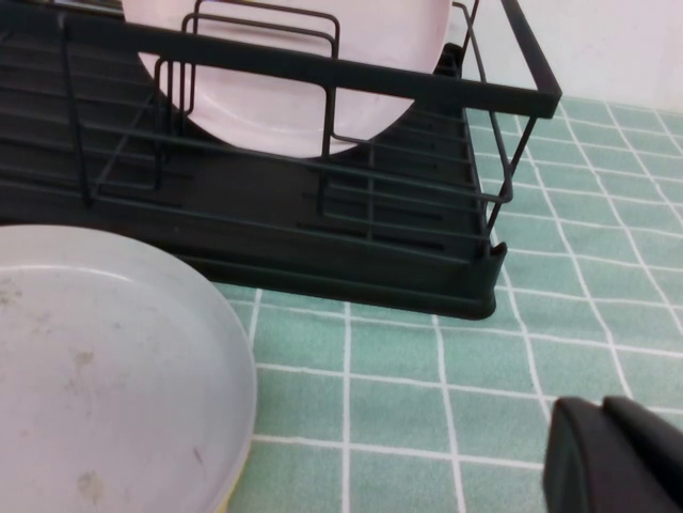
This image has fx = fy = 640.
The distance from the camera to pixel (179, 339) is 29 centimetres.
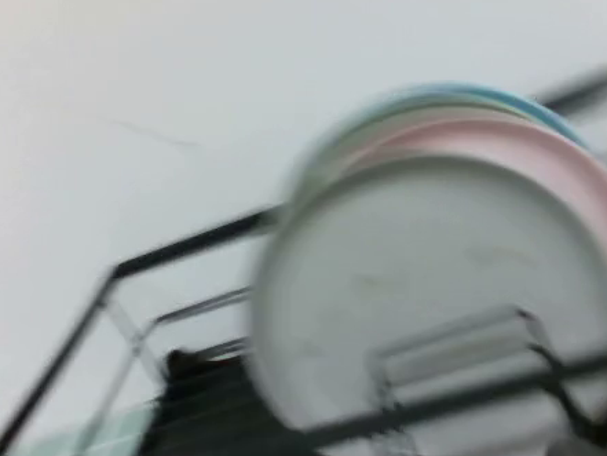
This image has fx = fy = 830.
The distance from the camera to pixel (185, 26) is 54 centimetres.
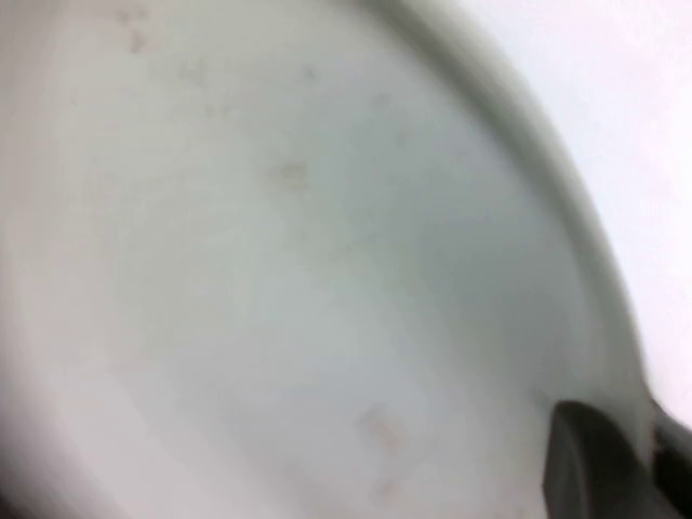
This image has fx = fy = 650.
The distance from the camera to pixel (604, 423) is 10 centimetres.
